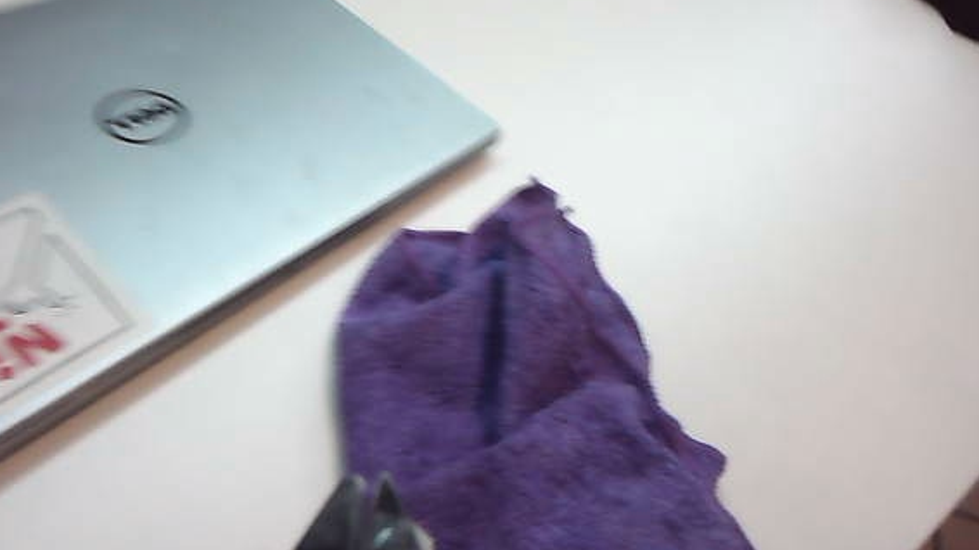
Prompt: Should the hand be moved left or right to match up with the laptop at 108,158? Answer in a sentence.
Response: With respect to the fingers, the laptop at 108,158 is located on the left.

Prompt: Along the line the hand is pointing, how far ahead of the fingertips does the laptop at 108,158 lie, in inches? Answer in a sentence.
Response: Projected onto the approach axis, the distance from the fingertips to the laptop at 108,158 comes to 10.6 in.

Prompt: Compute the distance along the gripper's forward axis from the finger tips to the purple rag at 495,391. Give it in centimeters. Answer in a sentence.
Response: Along where the gripper points, the separation between its tips and the purple rag at 495,391 is 17.7 cm.

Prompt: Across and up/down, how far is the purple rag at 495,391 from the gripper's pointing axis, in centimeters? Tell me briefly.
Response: Shift 2.9 cm to the right and 14.6 cm down.

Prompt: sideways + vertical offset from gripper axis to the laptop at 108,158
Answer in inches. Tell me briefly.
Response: Shift 6.0 in to the left and 3.4 in down.

